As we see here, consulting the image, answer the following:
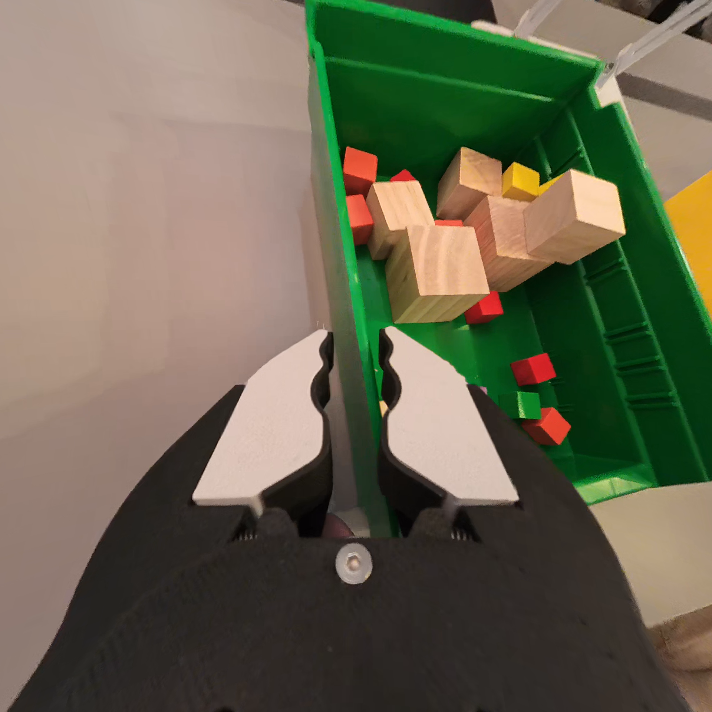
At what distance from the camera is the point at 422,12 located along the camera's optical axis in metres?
0.339

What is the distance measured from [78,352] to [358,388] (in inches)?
6.93

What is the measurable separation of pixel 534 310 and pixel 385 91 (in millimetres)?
205

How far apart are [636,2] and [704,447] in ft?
11.740

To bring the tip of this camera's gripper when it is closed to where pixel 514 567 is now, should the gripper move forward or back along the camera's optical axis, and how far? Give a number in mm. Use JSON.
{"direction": "back", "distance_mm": 94}

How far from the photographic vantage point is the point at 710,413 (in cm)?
17.4

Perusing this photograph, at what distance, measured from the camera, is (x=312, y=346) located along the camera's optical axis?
112 mm

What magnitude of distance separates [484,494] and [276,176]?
0.268 meters

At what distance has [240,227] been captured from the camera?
22.6 cm

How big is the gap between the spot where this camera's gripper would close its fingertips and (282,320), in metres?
0.093

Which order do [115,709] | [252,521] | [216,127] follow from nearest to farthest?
[115,709] < [252,521] < [216,127]

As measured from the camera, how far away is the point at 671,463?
7.48 inches

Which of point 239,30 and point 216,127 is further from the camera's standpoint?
point 239,30

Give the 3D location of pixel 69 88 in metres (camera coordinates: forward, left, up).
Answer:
(0.218, 0.209, 0.195)

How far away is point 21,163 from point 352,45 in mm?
227

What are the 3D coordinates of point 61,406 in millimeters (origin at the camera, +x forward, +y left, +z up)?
(173, 170, -29)

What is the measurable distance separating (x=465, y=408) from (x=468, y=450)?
15 mm

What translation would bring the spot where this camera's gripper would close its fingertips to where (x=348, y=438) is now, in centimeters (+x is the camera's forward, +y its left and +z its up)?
(6.1, 0.5, -6.7)

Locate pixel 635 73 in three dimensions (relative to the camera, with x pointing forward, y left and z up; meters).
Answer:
(0.427, -0.399, 0.404)

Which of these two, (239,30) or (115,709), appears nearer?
(115,709)

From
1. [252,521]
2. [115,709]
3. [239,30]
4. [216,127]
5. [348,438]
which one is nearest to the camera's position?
[115,709]

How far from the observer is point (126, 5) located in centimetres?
24.5

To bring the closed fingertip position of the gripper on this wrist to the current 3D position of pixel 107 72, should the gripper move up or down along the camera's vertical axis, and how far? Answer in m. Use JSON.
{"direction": "up", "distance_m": 0.206}

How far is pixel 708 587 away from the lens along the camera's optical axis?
0.250m

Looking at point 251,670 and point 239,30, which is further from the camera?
point 239,30

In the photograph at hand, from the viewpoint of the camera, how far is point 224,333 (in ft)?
0.672

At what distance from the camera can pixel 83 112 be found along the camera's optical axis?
0.710 ft
